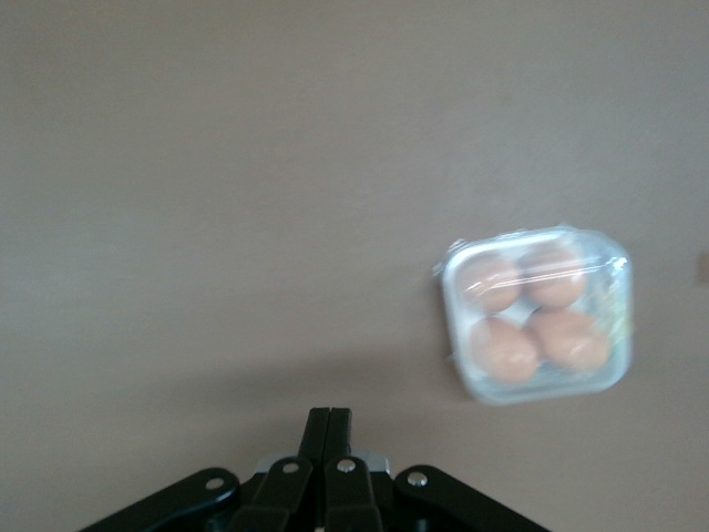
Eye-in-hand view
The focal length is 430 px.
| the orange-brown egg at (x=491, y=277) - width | 4 centimeters |
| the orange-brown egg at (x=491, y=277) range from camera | 28 centimeters |
